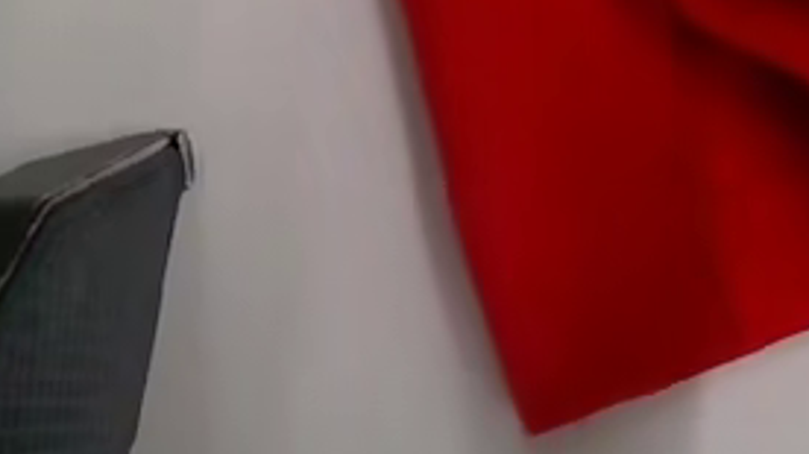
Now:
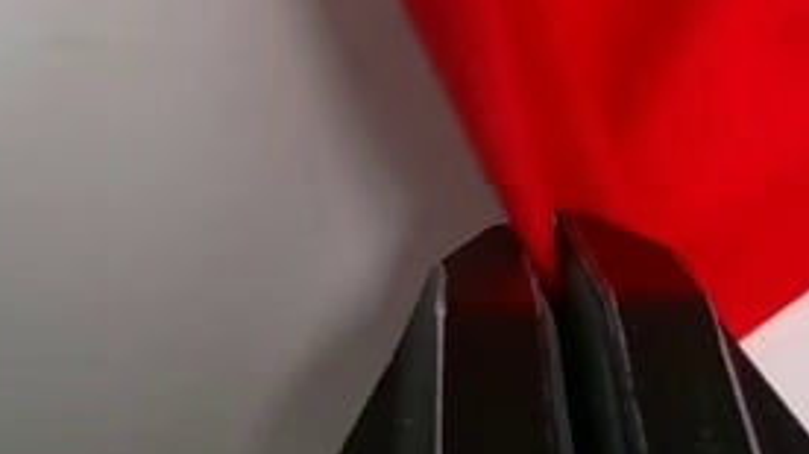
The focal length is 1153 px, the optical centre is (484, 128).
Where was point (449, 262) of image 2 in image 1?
on the gripper
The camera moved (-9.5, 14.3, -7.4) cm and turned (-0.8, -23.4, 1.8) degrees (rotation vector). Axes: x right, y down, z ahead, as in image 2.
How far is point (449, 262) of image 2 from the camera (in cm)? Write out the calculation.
In image 1: it moves with the camera, so can't triangulate
Depth ≈ 8.3 cm
